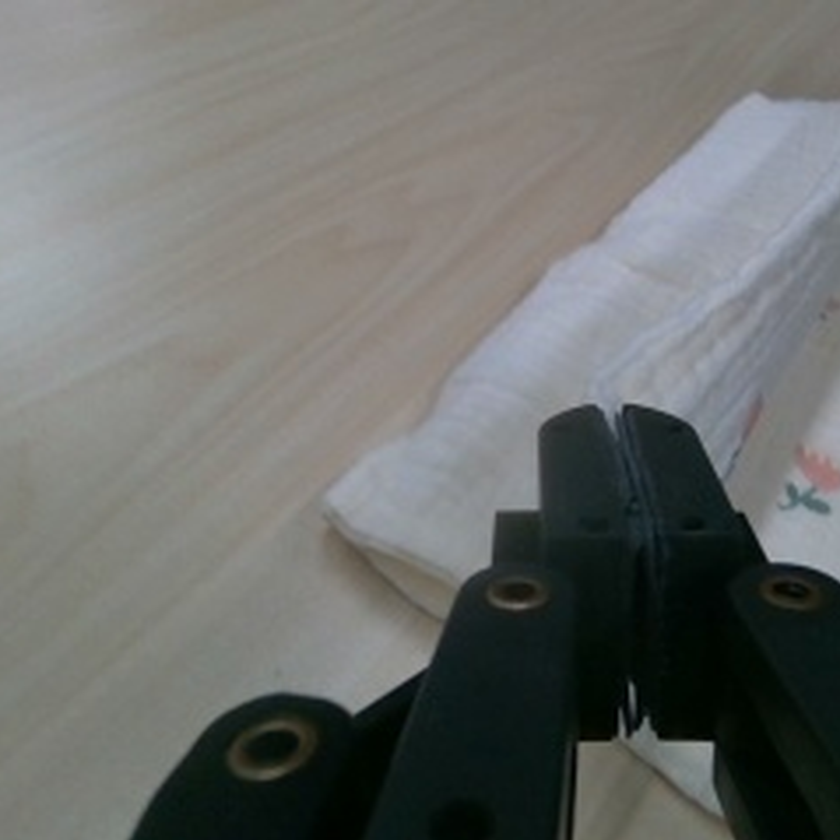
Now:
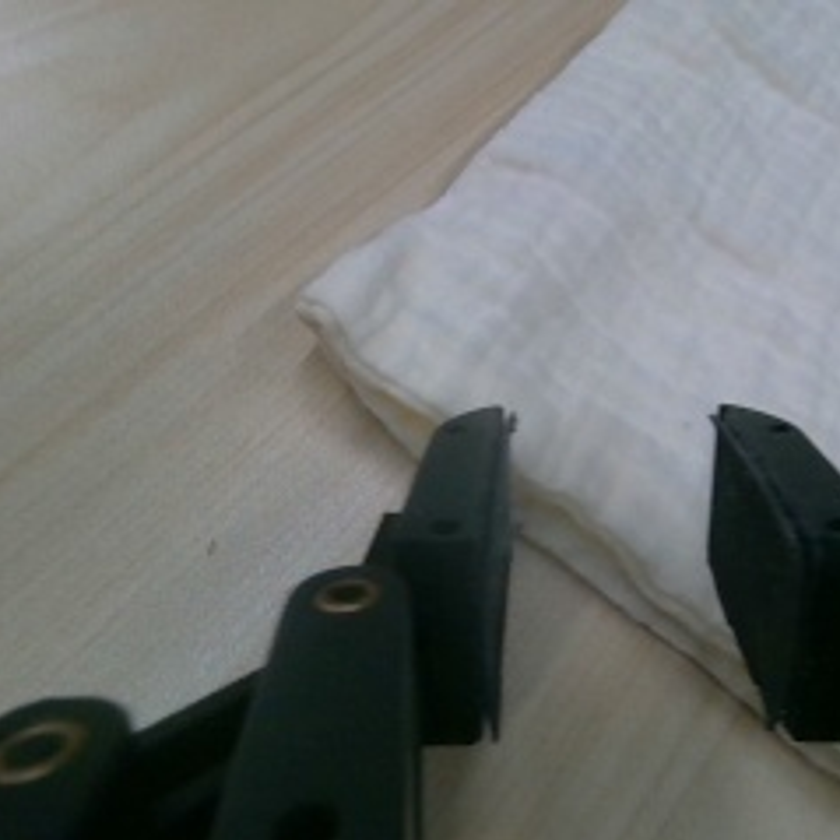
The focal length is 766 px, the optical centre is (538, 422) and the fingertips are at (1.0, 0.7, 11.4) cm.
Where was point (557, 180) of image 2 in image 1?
[506, 394]
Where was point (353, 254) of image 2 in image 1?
[367, 461]
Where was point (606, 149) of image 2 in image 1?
[535, 360]
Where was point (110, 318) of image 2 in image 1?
[206, 517]
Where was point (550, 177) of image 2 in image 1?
[501, 392]
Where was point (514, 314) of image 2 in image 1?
[457, 478]
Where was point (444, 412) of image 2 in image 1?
[434, 565]
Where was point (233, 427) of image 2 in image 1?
[289, 588]
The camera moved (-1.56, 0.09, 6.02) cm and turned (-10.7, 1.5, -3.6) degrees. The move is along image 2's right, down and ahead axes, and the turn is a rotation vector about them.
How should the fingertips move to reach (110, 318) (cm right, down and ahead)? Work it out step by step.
Match in image 1: (206, 517)
Lens distortion: small
Corrected for the turn = (206, 517) rotated by (10.7, -1.5, 3.6) degrees = (182, 352)
Shift in x = 182 - 110 = 72 px
Pixels from centre = 182 - 538 = -356 px
Depth = (focal length * move right - pixels from centre * move ahead) / shift = (766 * (-1.56) - (-356) * 6.02) / 72 = (-1194.96 - (-2143.12)) / 72 = 948.16 / 72 = 13.2 cm
Right of the camera = (x - centre x) * depth / focal length = (110 - 538) * 13.2 / 766 = -7.4 cm
Down from the camera = (y - centre y) * depth / focal length = (318 - 422) * 13.2 / 766 = -1.8 cm
Offset = (right, down, depth) - fingertips = (-7.4, -1.8, 13.2) - (1.0, 0.7, 11.4) = (-8.4, -2.5, 1.8) cm
Would closing now pinch that exact spot? no
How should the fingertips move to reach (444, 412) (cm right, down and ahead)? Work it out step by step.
Match in image 1: (434, 565)
Lens distortion: small
Corrected for the turn = (434, 565) rotated by (10.7, -1.5, 3.6) degrees = (411, 413)
Shift in x = 411 - 444 = -33 px
Pixels from centre = 411 - 538 = -127 px
Depth = (focal length * move right - pixels from centre * move ahead) / shift = (766 * (-1.56) - (-127) * 6.02) / (-33) = (-1194.96 - (-764.54)) / (-33) = -430.42 / (-33) = 13.0 cm
Right of the camera = (x - centre x) * depth / focal length = (444 - 538) * 13.0 / 766 = -1.6 cm
Down from the camera = (y - centre y) * depth / focal length = (412 - 422) * 13.0 / 766 = -0.2 cm
Offset = (right, down, depth) - fingertips = (-1.6, -0.2, 13.0) - (1.0, 0.7, 11.4) = (-2.6, -0.9, 1.6) cm
Would closing now pinch that exact spot? no
